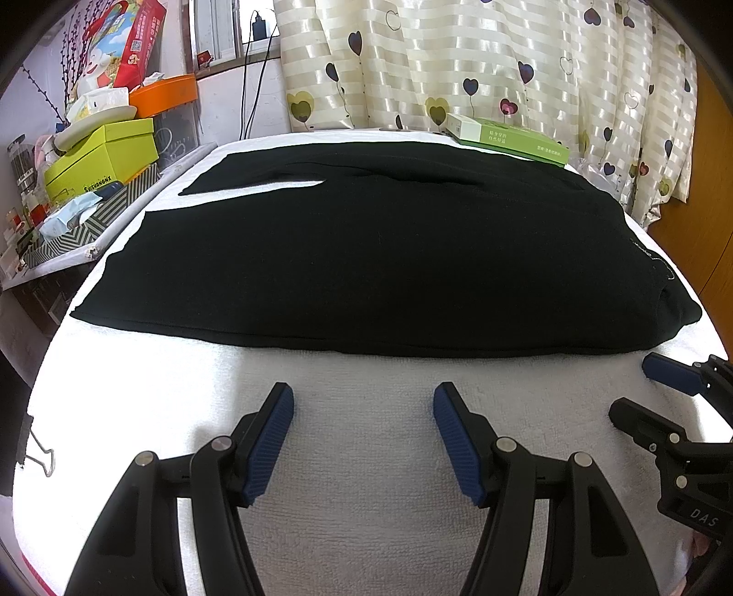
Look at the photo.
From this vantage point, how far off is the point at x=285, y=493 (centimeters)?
9.2
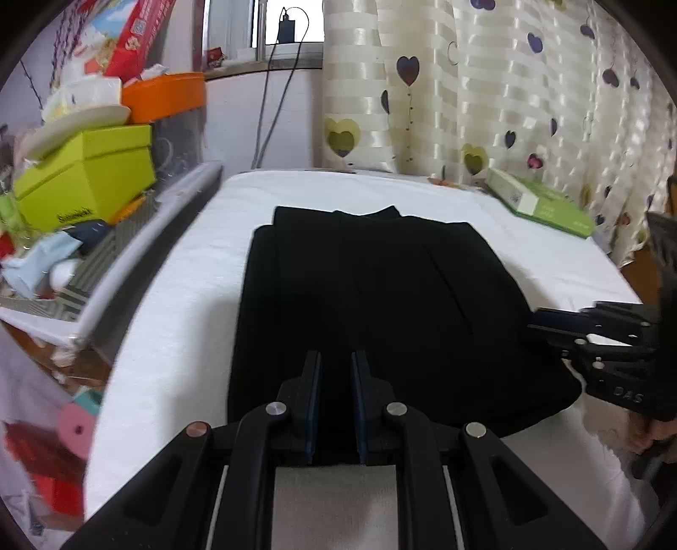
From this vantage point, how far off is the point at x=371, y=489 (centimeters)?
10.2
